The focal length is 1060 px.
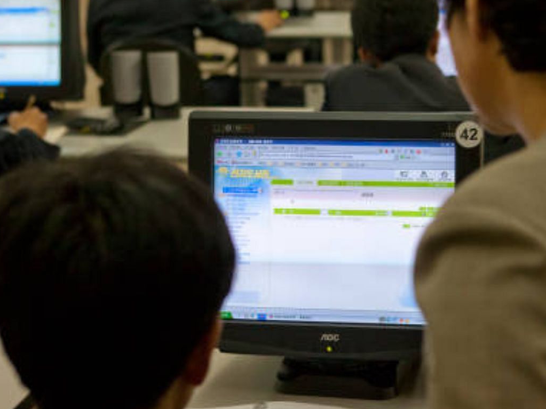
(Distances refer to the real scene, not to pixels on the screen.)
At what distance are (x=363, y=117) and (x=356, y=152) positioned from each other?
0.17 feet

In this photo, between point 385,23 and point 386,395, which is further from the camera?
point 385,23

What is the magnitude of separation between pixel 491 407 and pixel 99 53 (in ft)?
14.0

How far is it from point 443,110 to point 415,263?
1791 millimetres

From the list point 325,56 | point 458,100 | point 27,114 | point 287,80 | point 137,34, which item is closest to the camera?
point 458,100

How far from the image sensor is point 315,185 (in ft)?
4.99

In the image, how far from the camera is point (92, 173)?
879 millimetres

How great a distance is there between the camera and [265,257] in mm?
1540

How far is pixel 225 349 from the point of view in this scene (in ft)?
5.18

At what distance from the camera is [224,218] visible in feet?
3.12

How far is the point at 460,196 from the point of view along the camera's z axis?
77 cm

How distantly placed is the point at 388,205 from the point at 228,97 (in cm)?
378

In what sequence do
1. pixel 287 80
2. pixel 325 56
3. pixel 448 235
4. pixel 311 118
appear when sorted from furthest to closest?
pixel 325 56 → pixel 287 80 → pixel 311 118 → pixel 448 235

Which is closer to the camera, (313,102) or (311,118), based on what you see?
(311,118)

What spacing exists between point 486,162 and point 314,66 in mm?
3114

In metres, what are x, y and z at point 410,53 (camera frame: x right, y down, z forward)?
(0.36, -0.40, 2.79)

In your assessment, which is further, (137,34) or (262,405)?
(137,34)

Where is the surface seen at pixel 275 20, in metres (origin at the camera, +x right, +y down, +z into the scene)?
(0.01, -0.94, 5.37)

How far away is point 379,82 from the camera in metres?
2.68

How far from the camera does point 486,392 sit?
0.73 m

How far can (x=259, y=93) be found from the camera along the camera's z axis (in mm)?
5619

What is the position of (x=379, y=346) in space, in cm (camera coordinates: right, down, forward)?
(15, 21, 153)

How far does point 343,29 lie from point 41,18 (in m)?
2.02
